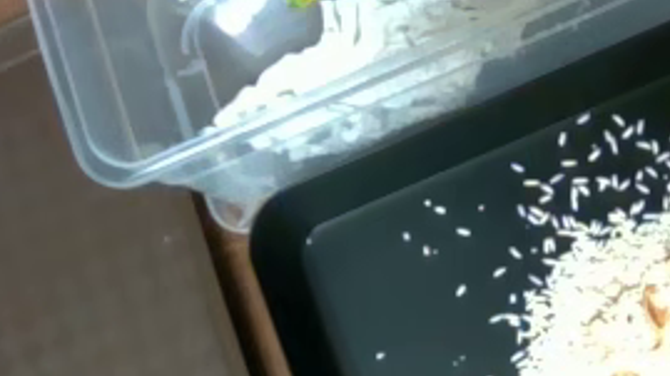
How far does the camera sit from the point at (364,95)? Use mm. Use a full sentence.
In camera coordinates, the point at (364,95) has a depth of 309 mm.
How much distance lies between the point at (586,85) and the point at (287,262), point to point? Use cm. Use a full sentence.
Between the point at (586,85) and the point at (287,262), the distance is 15.5 cm.
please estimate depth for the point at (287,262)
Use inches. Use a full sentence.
The camera sees the point at (287,262) at a depth of 14.6 in.
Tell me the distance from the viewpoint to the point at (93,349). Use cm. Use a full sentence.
Seen from the camera, the point at (93,349) lies at a depth of 40.1 cm.
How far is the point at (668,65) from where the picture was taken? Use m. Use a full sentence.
From the lens, the point at (668,65) is about 0.347 m away.
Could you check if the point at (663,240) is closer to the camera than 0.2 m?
no
